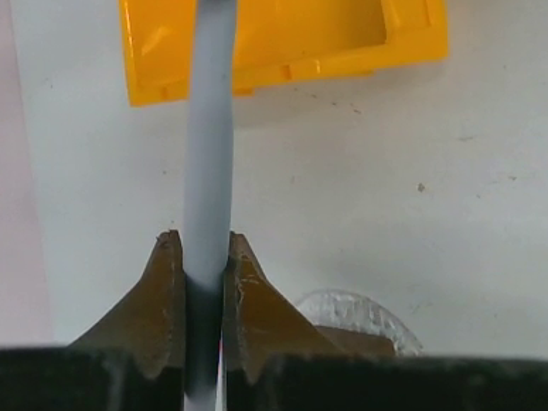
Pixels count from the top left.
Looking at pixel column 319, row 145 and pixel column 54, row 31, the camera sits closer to pixel column 319, row 145.
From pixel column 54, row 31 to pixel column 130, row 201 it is 0.190 metres.
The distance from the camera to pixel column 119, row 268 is 0.513 metres.
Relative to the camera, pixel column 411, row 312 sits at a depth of 0.331 metres.
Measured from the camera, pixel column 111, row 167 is 0.492 metres away.
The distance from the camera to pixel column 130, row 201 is 0.482 metres.
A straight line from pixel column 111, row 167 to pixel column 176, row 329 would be 0.430 metres long.
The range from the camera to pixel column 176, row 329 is 0.086 metres.
